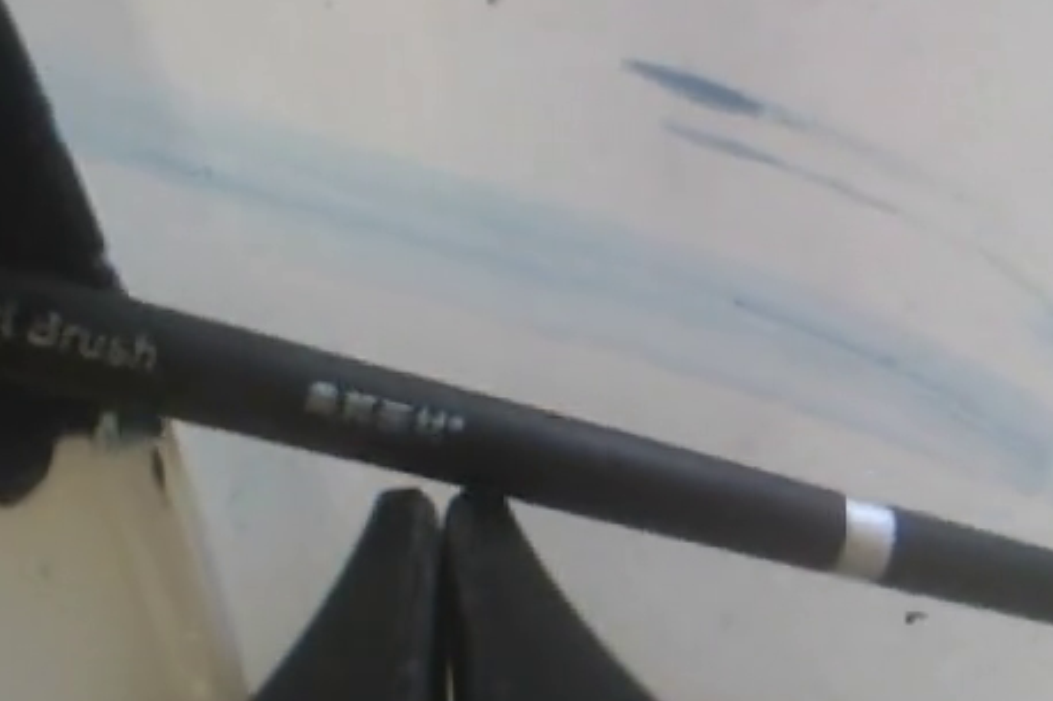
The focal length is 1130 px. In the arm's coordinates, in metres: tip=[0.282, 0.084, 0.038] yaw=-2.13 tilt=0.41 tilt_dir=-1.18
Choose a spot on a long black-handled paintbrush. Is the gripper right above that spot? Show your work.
Long black-handled paintbrush: pixel (378, 407)
Spot straight below the gripper: (370, 527)
Error right in the image ≈ -0.009 m
Error up in the image ≈ 0.022 m
Image right, in the arm's axes = (cos(yaw), sin(yaw)) = (cos(-2.13), sin(-2.13)) = (-0.531, -0.848)
Image up, in the arm's axes = (-sin(yaw), cos(yaw)) = (0.848, -0.531)
Move = error right × image right + error up × image up = -0.009 × (-0.531, -0.848) + 0.022 × (0.848, -0.531) = (0.023, -0.004) m
Goal = tip + move = (0.282, 0.084) + (0.023, -0.004) = (0.305, 0.080) m
Distance to move = √(0.023² + (-0.004)²) = 0.023 m
Lined up (within 0.02 m)? 0.023 ≥ 0.02, so no
